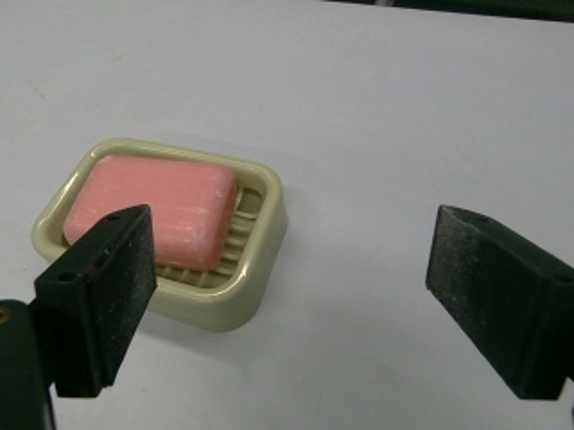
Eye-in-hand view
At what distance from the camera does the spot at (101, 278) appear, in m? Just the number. 0.069
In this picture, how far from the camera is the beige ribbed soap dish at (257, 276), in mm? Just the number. 187
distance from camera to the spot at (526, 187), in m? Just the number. 0.234
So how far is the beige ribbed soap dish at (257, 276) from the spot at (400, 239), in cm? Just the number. 8.4
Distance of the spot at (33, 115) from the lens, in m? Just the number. 0.296
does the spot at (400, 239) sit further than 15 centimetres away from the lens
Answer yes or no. yes
